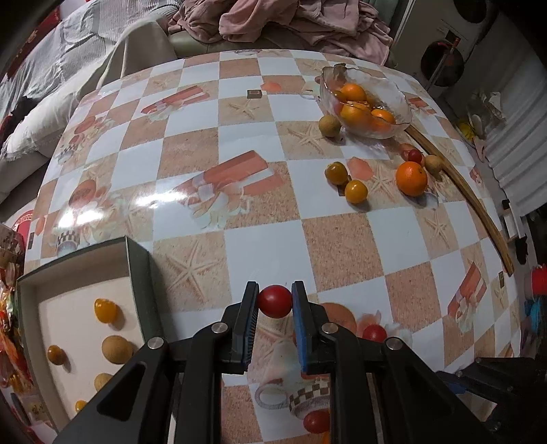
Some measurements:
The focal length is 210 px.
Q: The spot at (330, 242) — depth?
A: I'd say 17.4 cm.
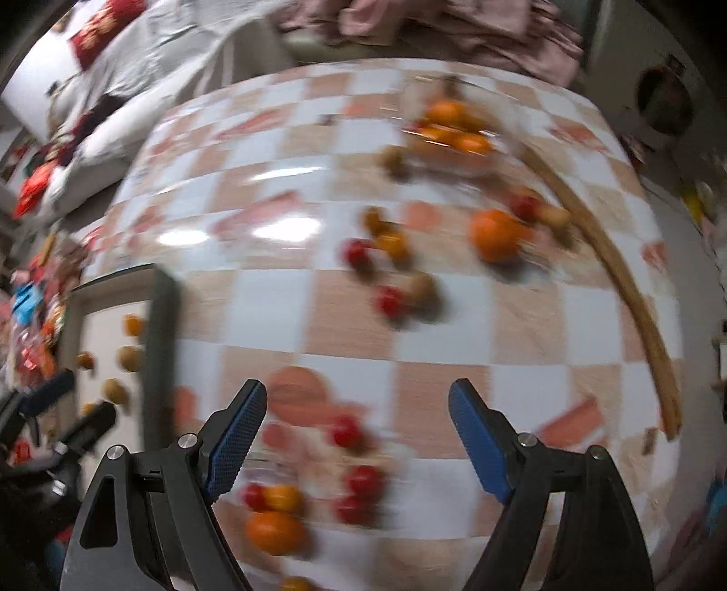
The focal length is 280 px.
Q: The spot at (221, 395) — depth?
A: I'd say 18.8 cm.
